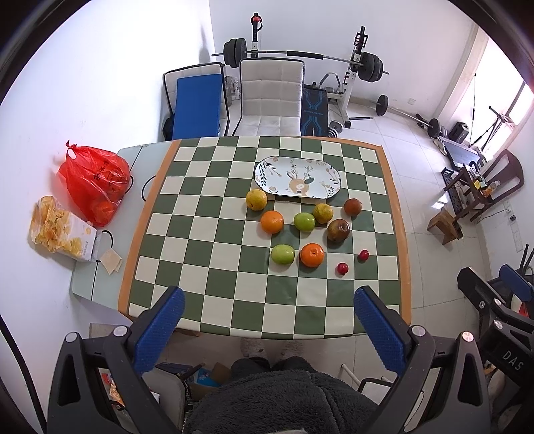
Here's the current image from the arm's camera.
Which sits closer to the camera, the bench at <213, 300> or the plate at <297, 178>, in this frame?
A. the plate
B. the bench
Answer: B. the bench
What's your best estimate of how long the plate at <297, 178> is?
A. 9.2 cm
B. 16.1 cm
C. 28.1 cm
Answer: C. 28.1 cm
